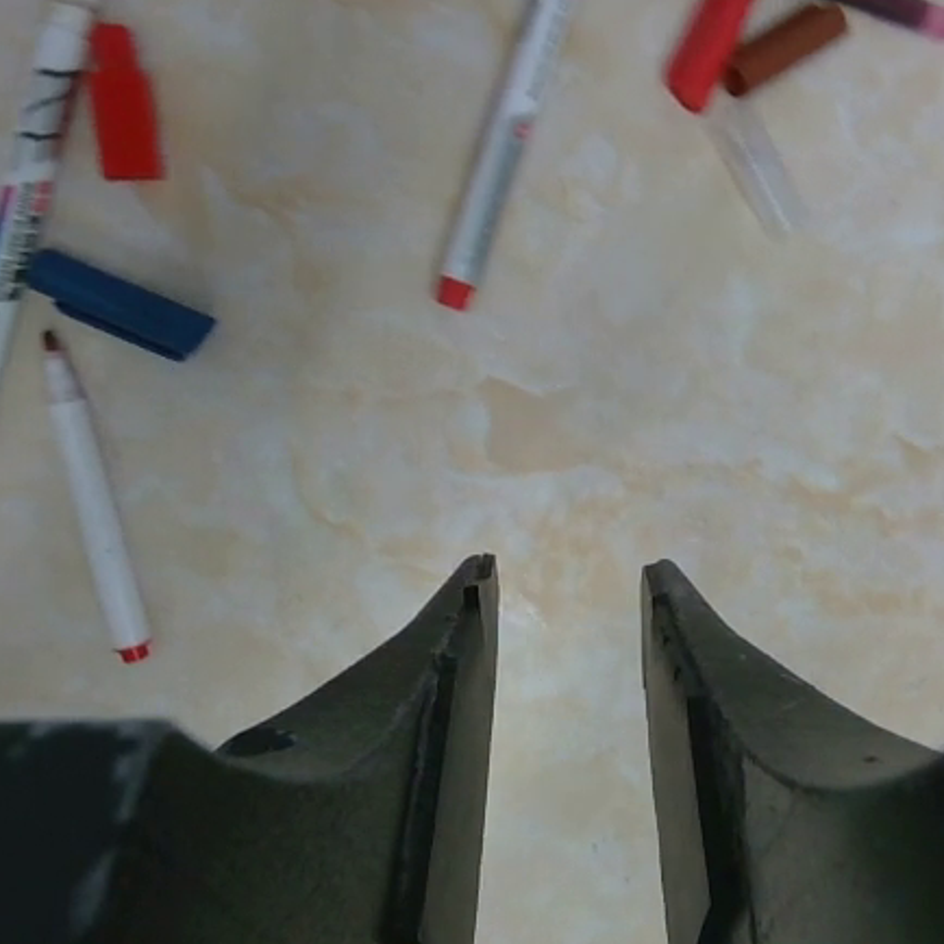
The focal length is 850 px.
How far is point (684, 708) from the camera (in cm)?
10.3
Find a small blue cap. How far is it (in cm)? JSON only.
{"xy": [90, 296], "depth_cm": 20.2}
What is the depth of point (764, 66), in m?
0.245
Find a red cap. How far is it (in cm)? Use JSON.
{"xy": [125, 103], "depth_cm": 19.6}
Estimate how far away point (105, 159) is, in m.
0.197
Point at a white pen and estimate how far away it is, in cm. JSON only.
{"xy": [105, 547], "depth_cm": 21.9}
